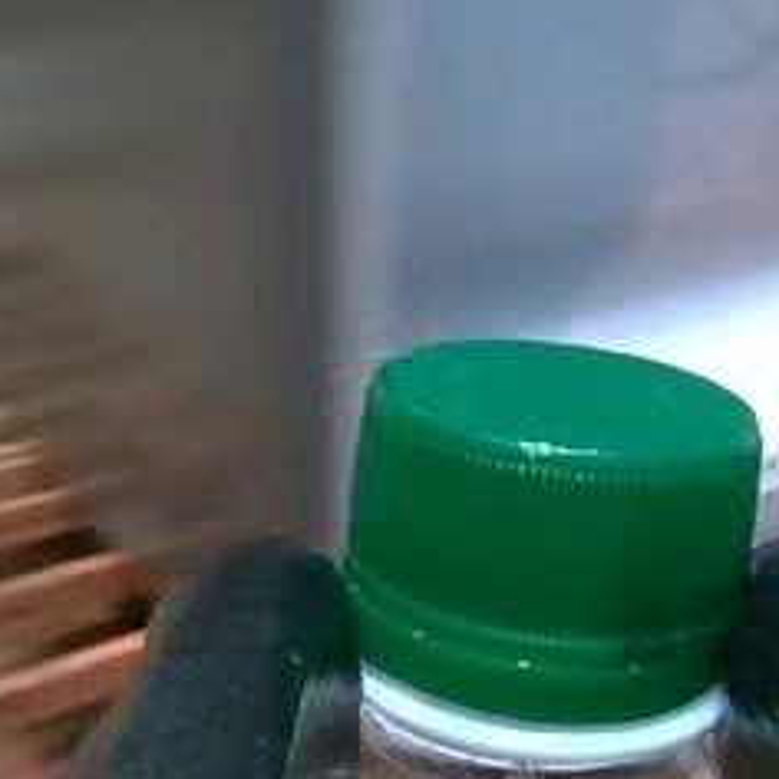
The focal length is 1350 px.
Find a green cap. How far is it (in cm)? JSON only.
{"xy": [556, 500], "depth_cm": 8.3}
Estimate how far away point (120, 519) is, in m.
0.395
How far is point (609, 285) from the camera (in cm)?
52.7
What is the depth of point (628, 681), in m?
0.089
